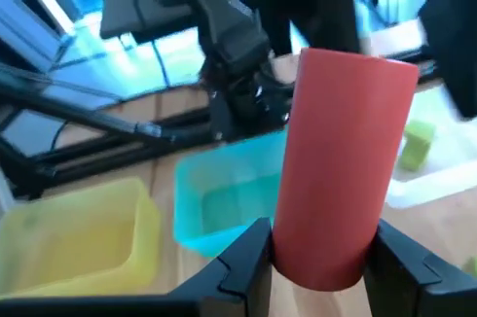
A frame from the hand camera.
Is a gripper opening of 0.5 in wide enough to fit around the red cylinder?
[A] Yes
[B] No
[B] No
Relative to the camera, is the red cylinder closer or farther than the yellow-green block near (419,132)?
[A] farther
[B] closer
[B] closer
